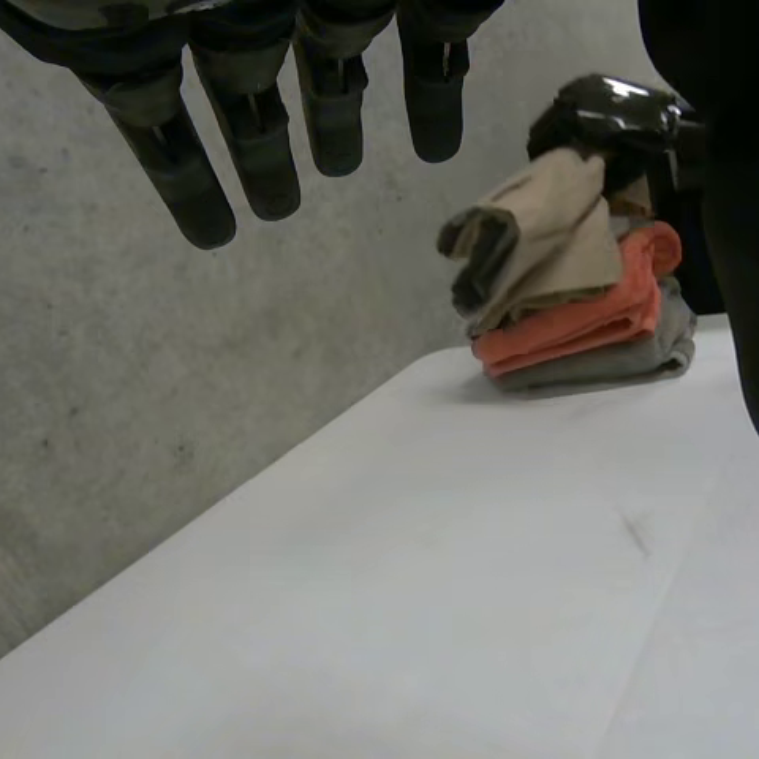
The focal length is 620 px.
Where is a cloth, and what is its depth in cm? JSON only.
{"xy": [626, 315], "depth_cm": 60.0}
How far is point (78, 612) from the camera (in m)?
0.58
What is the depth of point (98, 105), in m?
0.64
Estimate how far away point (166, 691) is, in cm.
42.1
